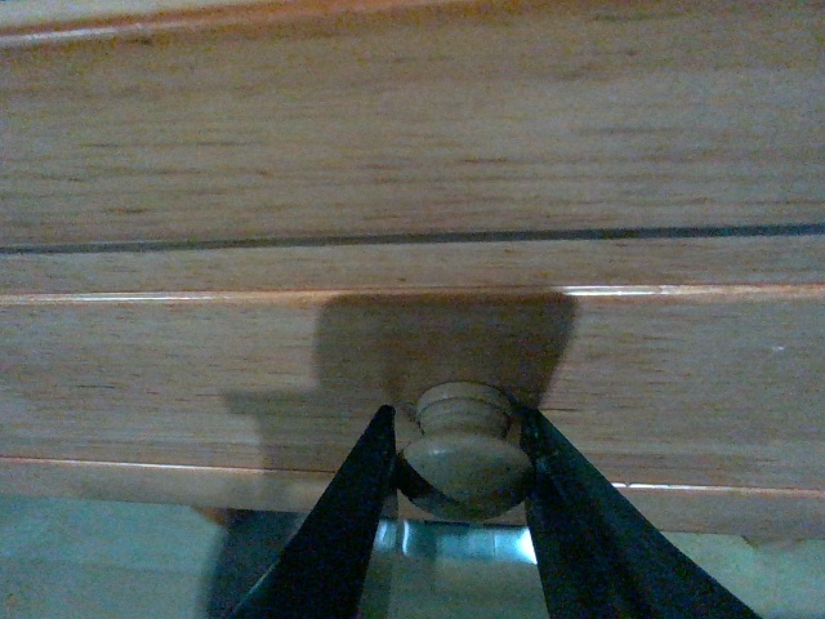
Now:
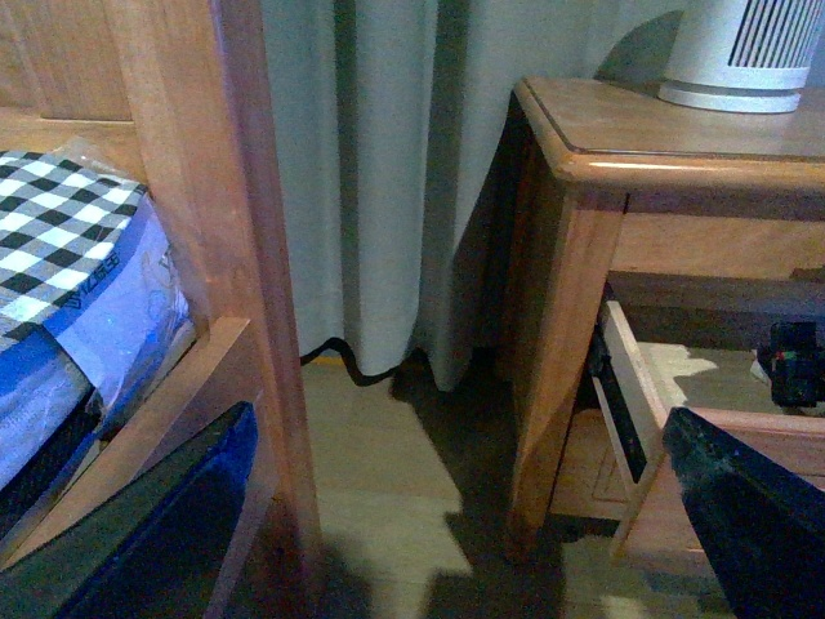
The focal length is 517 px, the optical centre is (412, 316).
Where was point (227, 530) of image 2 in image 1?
on the gripper
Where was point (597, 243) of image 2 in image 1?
out of view
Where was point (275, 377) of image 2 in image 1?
out of view
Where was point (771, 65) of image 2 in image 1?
out of view
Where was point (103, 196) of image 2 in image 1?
out of view
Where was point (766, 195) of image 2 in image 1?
out of view
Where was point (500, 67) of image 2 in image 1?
out of view
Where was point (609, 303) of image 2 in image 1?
out of view
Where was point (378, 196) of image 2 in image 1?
out of view
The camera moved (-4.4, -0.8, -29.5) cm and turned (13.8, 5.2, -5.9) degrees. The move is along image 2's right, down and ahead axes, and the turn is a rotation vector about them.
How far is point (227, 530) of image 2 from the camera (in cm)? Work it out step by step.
Match in image 1: it moves with the camera, so can't triangulate
Depth: about 9.1 cm
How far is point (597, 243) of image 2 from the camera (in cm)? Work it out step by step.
Match in image 1: out of view, so can't triangulate
Depth: about 37.9 cm
